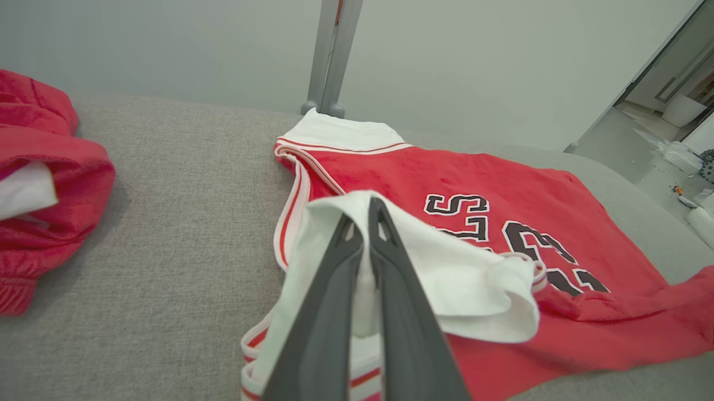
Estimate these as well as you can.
Check if point (67, 248) is closer to camera than point (535, 368). -> Yes
Give me the range from the camera to point (339, 22). (in cm) -> 54.3
Is point (314, 127) more in the foreground than point (125, 30)? -> Yes
